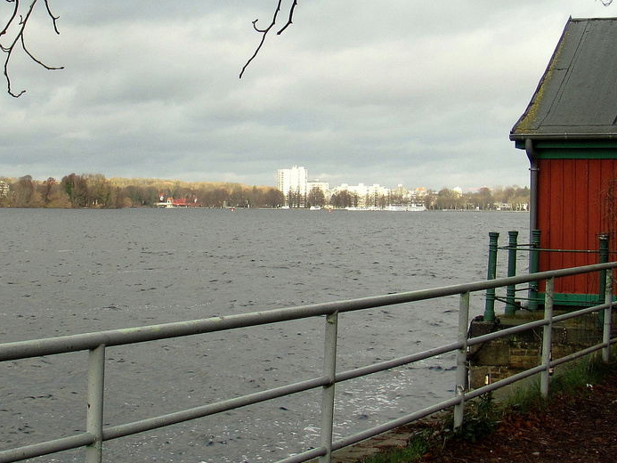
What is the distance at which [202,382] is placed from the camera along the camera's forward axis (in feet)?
57.5

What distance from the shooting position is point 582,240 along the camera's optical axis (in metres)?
15.4

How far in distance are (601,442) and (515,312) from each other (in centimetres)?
837

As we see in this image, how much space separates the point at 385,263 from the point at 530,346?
1666 inches

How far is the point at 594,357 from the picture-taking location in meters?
9.32

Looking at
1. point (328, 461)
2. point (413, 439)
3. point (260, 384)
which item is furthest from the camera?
point (260, 384)

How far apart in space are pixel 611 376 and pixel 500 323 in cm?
523

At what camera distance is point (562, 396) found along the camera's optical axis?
820 centimetres

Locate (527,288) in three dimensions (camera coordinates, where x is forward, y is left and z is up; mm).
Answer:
(15832, -3689, -948)

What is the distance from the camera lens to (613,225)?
15.2 meters

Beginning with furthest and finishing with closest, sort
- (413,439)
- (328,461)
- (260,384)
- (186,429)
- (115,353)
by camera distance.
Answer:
1. (115,353)
2. (260,384)
3. (186,429)
4. (413,439)
5. (328,461)

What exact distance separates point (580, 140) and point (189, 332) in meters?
12.2

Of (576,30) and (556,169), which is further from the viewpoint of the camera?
(576,30)

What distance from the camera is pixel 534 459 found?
21.0 ft

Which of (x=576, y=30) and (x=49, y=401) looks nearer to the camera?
(x=49, y=401)

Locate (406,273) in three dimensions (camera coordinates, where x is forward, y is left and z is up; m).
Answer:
(47.51, -4.97, -2.14)

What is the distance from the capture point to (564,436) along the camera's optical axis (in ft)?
23.0

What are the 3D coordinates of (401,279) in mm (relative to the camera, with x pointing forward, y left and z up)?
(43697, -4317, -2217)

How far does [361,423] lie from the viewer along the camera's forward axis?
13.1m

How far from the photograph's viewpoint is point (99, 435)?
146 inches

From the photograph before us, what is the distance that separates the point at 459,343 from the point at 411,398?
927cm

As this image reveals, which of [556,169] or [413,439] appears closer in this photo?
[413,439]

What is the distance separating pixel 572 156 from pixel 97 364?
13036mm
